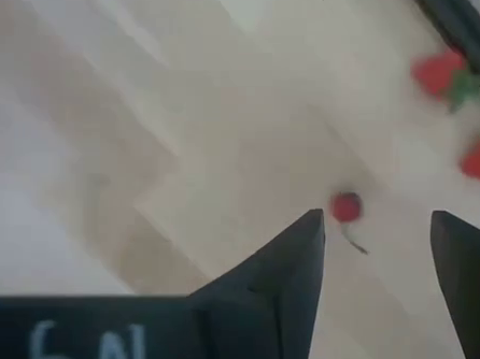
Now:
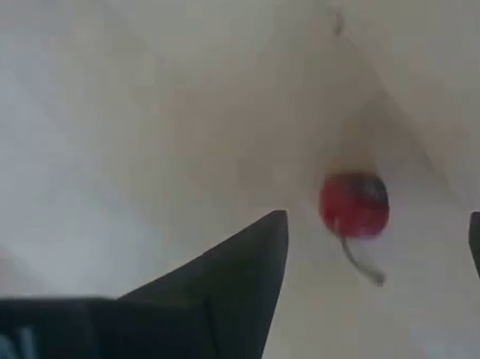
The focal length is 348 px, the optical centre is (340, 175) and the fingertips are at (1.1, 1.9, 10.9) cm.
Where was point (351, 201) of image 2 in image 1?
[346, 207]
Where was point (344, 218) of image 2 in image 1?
[344, 215]
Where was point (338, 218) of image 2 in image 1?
[341, 216]
